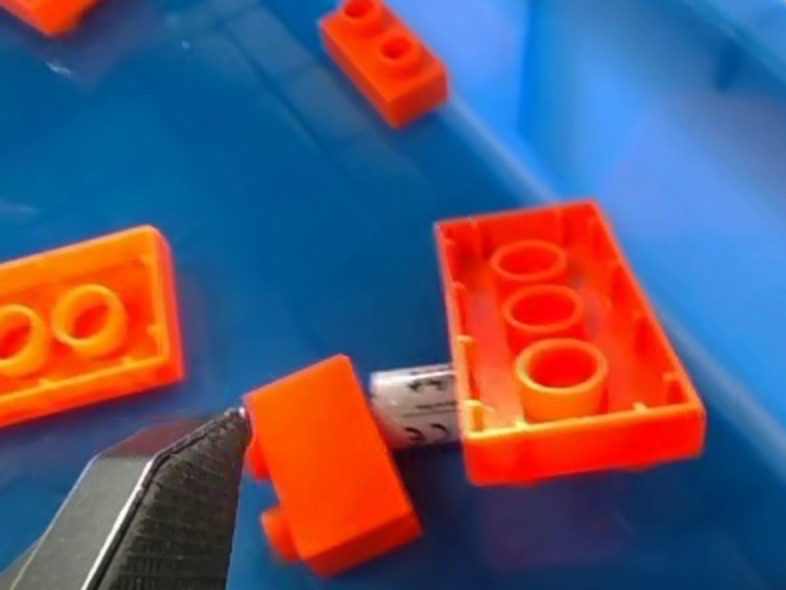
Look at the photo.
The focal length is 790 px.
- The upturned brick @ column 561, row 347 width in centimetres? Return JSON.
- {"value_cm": 3}
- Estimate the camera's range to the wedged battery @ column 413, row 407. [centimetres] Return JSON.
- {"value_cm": 14}
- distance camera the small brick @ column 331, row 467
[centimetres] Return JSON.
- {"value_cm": 13}
